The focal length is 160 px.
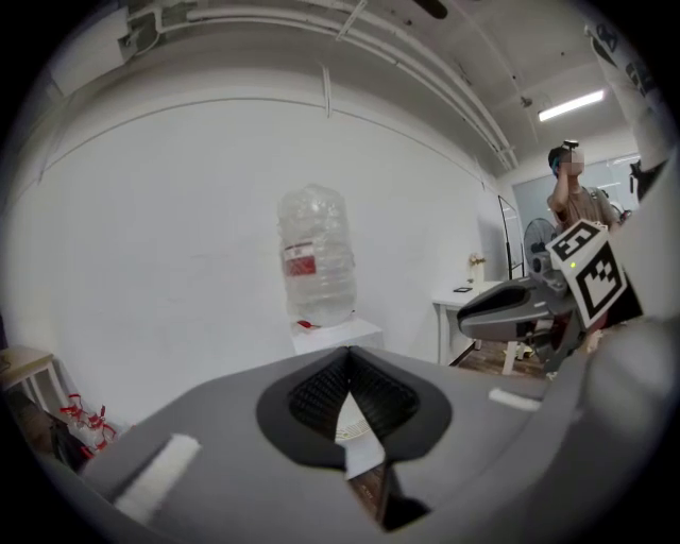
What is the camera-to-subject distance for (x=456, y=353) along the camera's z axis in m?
1.201

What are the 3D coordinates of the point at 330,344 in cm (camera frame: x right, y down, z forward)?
(-3.0, 21.5, 43.6)

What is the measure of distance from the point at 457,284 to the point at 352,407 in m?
1.272

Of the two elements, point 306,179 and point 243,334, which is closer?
point 243,334

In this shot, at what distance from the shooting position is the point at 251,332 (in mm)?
591

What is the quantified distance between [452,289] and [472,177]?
1696 millimetres

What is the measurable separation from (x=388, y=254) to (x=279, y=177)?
701mm

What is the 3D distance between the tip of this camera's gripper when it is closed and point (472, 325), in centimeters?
15.0

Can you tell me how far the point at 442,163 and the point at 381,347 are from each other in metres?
1.803

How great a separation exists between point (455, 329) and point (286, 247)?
1.490 metres

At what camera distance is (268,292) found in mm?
632

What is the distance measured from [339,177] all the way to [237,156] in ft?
1.744

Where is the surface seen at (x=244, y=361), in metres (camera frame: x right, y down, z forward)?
(-0.411, 0.391, 0.568)

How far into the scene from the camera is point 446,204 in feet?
3.999

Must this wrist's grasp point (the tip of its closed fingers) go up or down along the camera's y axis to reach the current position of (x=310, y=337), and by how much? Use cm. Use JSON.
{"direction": "down", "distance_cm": 16.3}

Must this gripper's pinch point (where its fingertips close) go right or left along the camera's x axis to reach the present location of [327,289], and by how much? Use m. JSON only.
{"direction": "left", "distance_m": 0.050}

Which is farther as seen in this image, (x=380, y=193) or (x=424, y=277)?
(x=424, y=277)

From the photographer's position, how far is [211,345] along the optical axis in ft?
1.704

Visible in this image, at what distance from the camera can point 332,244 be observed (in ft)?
1.658

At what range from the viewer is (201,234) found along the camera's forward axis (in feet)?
1.736

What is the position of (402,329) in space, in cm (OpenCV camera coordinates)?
(37.6, 36.8, 91.9)

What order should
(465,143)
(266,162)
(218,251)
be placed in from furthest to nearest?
(465,143) → (266,162) → (218,251)

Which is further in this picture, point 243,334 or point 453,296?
point 453,296

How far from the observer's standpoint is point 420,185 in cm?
107.5

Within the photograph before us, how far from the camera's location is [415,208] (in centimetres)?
102.9

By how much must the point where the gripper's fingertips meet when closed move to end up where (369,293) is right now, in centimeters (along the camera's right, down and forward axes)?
(14.0, 7.0, 72.1)

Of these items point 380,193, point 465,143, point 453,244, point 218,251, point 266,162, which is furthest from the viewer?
point 465,143
